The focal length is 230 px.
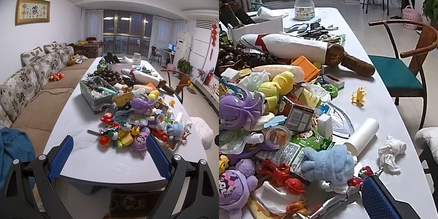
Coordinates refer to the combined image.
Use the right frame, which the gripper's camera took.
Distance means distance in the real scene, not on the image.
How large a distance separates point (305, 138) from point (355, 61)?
1.269 feet

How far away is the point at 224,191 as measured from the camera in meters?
0.328

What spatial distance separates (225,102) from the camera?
0.400 metres

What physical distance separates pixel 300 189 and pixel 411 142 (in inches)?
11.60

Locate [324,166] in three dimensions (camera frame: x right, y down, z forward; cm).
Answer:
(-0.5, 9.1, 36.3)

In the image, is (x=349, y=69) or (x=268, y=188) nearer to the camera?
(x=268, y=188)

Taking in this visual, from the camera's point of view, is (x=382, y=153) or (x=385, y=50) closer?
(x=382, y=153)

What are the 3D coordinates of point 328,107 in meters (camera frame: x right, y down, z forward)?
(-0.001, -0.004, 0.508)

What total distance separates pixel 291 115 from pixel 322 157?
0.101 meters

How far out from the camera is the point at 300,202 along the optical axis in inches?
14.29

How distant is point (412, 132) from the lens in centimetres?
161.3

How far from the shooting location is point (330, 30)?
1.003 m

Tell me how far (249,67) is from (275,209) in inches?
19.05

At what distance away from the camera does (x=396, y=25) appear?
3724 mm

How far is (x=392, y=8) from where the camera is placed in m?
4.538

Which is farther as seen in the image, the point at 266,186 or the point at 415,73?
the point at 415,73

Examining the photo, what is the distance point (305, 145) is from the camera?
1.367 feet
